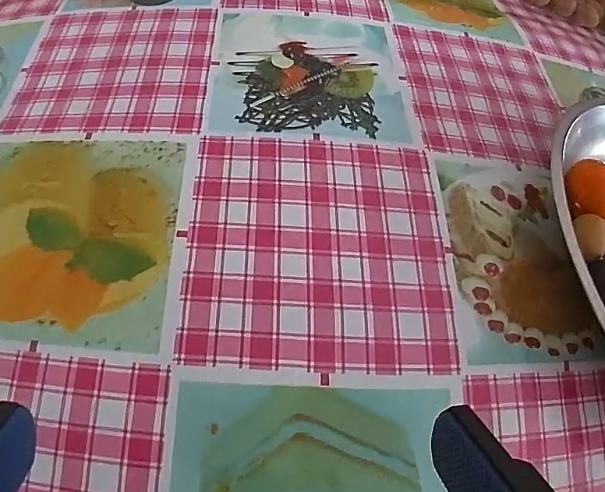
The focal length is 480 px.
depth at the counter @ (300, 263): 217 millimetres
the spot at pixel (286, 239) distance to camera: 222 millimetres
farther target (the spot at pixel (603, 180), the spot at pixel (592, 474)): the spot at pixel (603, 180)
